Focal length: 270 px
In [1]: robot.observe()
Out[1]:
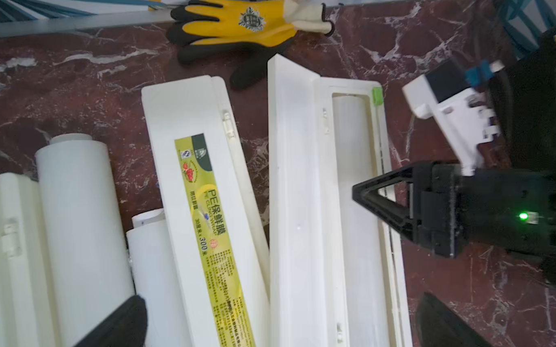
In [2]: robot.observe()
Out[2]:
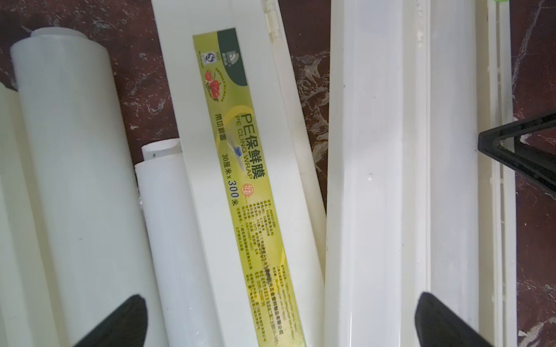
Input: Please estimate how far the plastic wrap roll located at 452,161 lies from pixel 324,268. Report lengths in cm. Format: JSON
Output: {"result_cm": 13.7}
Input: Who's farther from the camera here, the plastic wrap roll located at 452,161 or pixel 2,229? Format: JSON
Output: {"result": "plastic wrap roll located at 452,161"}
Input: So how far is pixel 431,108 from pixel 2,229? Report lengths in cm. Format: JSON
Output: {"result_cm": 32.3}
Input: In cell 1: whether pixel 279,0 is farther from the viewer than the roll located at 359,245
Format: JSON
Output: {"result": true}
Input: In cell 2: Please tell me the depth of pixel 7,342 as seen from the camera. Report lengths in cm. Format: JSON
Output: {"result_cm": 18.2}
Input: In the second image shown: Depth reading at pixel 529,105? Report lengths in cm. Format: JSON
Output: {"result_cm": 30.4}
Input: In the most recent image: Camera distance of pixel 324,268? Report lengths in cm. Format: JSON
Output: {"result_cm": 19.6}
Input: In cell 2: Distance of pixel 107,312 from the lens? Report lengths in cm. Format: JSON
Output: {"result_cm": 21.2}
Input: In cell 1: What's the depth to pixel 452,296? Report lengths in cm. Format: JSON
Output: {"result_cm": 40.6}
